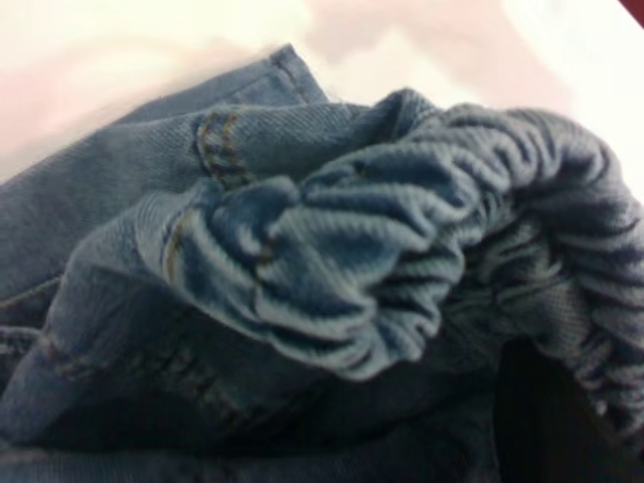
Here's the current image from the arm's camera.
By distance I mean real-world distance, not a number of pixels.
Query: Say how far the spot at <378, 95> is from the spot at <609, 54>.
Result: about 7.3 in
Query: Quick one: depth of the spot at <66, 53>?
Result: about 12.1 in
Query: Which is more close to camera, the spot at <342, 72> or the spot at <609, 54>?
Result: the spot at <342, 72>
